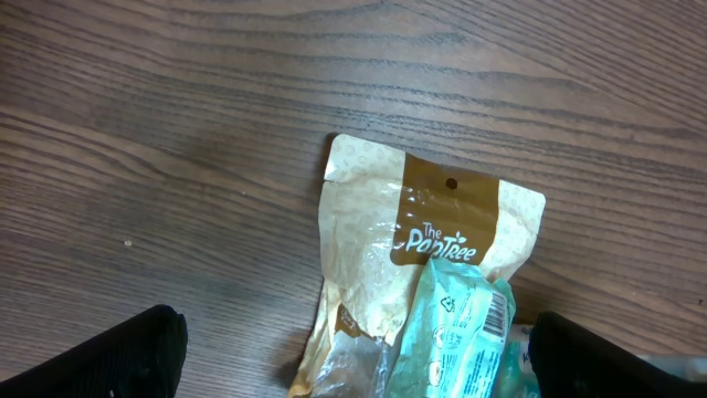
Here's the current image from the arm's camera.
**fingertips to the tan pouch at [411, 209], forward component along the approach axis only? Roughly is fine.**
11 centimetres.

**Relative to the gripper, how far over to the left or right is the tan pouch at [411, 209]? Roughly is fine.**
3 centimetres to the right.

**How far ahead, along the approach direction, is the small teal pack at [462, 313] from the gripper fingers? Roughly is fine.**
8 centimetres.

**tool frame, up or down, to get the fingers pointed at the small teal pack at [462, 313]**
Down.

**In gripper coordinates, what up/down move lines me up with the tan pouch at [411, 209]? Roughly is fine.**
2 centimetres down.

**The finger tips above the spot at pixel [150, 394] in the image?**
Yes.

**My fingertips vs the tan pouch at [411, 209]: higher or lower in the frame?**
Lower.

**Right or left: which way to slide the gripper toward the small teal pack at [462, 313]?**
Right.

